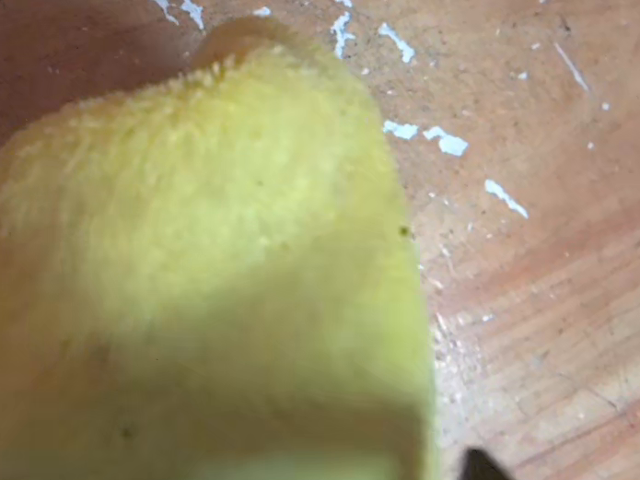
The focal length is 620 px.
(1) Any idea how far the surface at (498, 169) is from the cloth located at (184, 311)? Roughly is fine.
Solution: It comes to 17 cm.
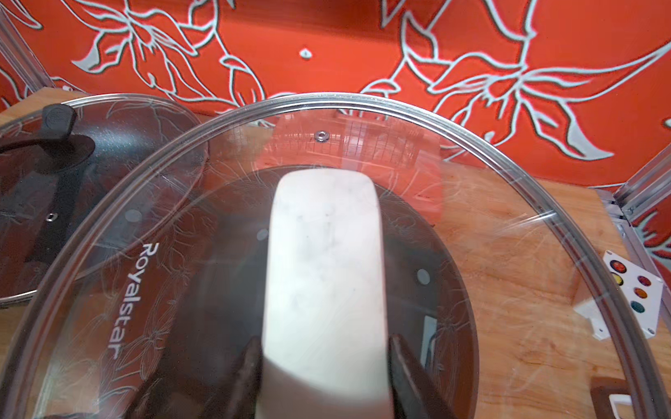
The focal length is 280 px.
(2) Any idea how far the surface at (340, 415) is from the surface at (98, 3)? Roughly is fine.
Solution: It comes to 68 cm.
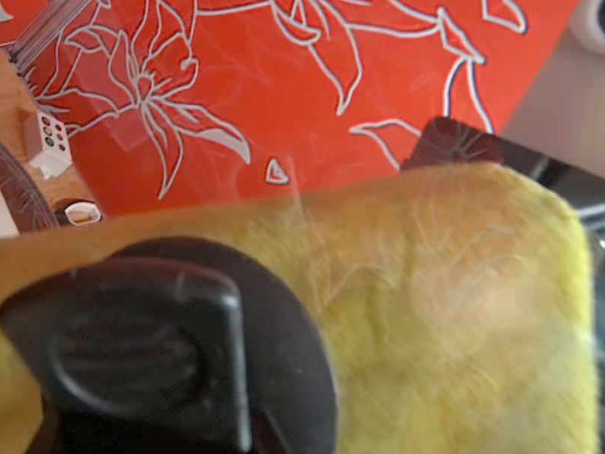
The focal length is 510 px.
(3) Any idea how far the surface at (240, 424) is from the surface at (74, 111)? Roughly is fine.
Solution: It comes to 88 cm.
